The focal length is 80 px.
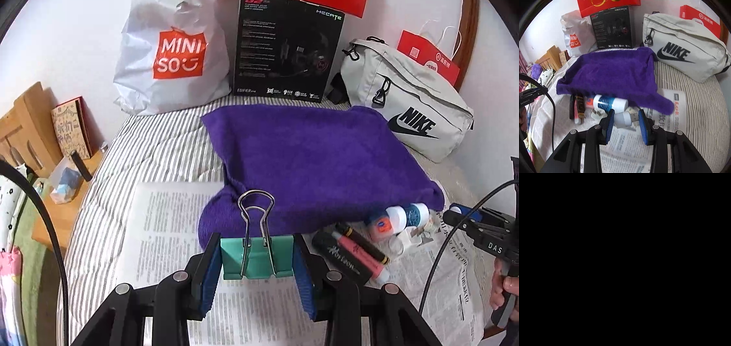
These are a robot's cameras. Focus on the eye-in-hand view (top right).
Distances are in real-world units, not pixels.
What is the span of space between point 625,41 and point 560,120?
42.9 centimetres

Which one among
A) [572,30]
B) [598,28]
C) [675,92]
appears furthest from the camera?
[598,28]

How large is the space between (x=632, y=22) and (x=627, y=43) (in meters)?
0.122

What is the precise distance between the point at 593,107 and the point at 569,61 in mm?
443

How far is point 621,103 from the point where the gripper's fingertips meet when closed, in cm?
3.5

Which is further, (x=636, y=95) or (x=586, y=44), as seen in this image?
(x=586, y=44)

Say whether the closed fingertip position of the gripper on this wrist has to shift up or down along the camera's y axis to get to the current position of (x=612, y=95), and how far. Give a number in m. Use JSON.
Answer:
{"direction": "up", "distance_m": 0.027}

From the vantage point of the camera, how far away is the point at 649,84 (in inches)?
7.23

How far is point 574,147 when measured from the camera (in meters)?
0.045

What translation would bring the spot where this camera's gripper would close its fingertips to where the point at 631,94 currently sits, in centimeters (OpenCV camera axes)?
(1.0, -2.9, 3.9)

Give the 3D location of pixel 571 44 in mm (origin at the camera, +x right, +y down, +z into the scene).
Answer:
(-310, -262, 329)

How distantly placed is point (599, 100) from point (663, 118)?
0.481 feet

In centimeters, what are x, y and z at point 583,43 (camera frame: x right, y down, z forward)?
(-23.9, -25.8, 34.7)

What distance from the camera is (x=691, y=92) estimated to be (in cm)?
19.3

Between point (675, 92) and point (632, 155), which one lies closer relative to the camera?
point (632, 155)

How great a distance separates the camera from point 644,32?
256mm

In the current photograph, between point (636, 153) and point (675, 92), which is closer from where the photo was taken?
point (636, 153)

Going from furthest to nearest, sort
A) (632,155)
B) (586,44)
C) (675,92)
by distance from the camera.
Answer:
(586,44) > (675,92) > (632,155)

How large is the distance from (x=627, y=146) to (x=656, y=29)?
35.0 centimetres

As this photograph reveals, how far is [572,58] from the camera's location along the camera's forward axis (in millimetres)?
431

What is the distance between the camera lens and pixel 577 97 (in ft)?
0.665

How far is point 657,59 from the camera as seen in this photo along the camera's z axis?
0.286 metres

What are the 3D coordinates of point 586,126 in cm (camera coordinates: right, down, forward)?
(-9.7, 8.5, 16.7)

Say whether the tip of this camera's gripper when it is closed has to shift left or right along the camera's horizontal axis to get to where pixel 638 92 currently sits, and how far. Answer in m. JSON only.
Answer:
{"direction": "right", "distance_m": 0.022}

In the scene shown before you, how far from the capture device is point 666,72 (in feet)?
0.830

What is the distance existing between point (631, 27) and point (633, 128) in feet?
1.319

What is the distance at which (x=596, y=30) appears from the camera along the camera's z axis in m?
0.330
